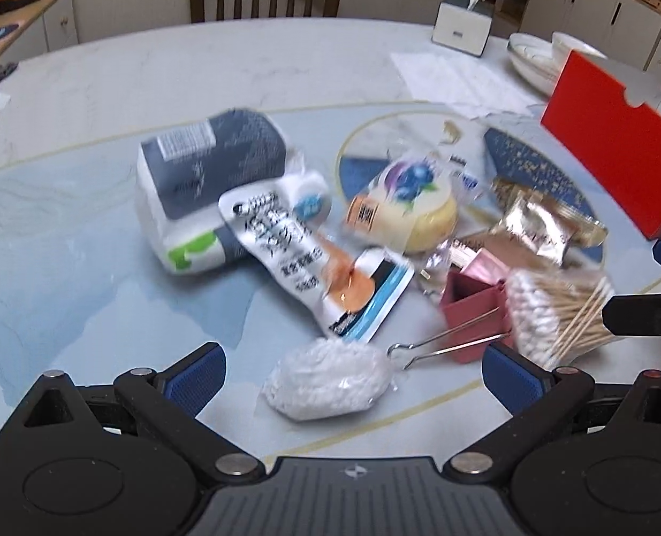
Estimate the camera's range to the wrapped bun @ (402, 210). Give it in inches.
About 9 in.

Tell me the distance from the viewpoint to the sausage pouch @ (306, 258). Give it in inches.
About 9 in.

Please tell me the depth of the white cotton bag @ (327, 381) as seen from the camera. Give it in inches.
About 7 in.

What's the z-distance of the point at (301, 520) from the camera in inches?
About 2 in.

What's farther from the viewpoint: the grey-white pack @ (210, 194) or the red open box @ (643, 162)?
The red open box.

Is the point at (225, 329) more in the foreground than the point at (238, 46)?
Yep.

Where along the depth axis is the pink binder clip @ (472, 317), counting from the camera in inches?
About 7 in.

